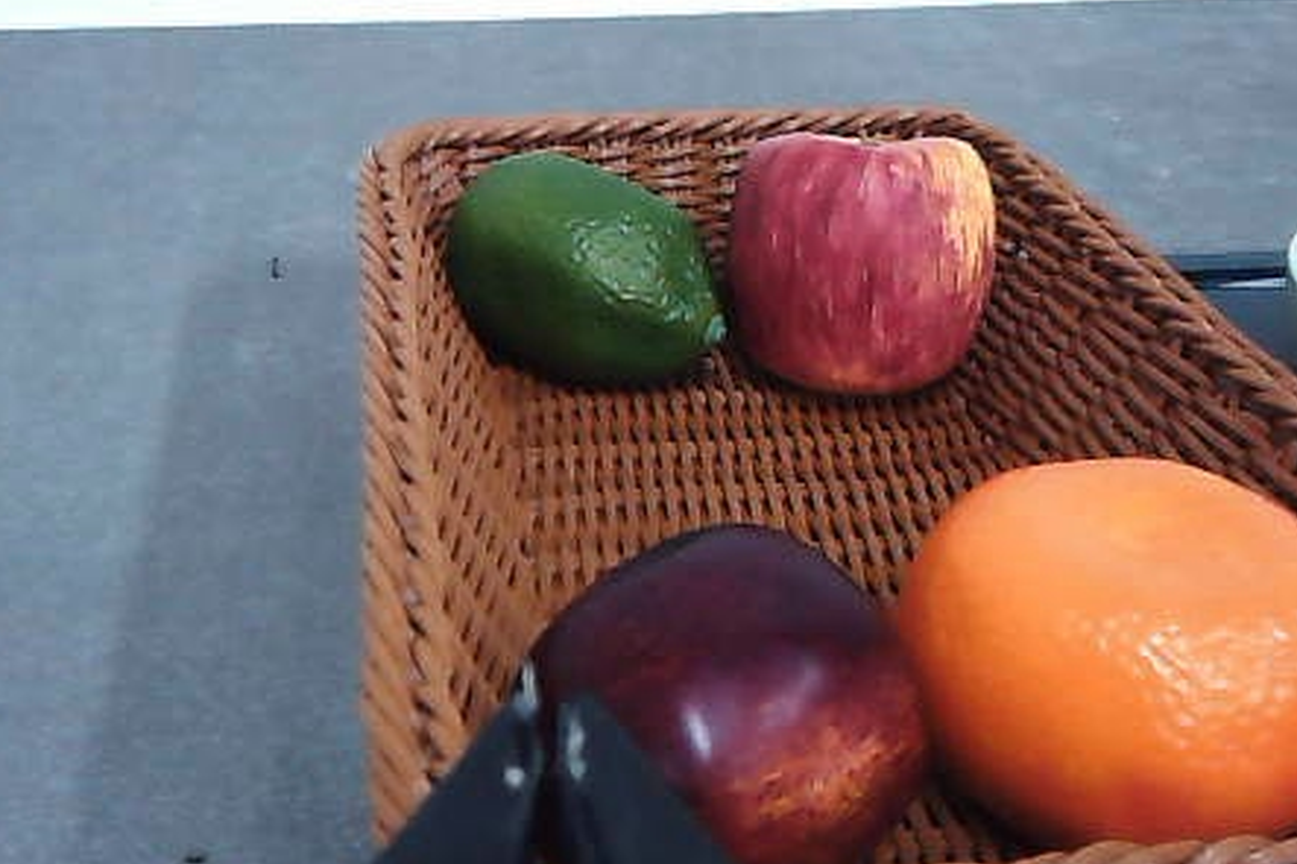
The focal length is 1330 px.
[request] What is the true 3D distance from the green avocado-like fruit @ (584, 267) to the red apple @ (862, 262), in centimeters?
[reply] ~7.0 centimeters
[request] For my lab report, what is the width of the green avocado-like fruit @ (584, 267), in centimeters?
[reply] Around 8.2 centimeters across.
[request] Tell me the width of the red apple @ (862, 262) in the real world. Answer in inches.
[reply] The red apple @ (862, 262): about 2.7 inches.
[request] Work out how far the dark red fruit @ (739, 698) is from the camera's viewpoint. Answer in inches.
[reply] The dark red fruit @ (739, 698) sits about 7.7 inches away.
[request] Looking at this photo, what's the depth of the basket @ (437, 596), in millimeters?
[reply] 217 millimeters or so.
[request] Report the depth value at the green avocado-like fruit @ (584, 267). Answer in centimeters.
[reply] 34.4 centimeters.
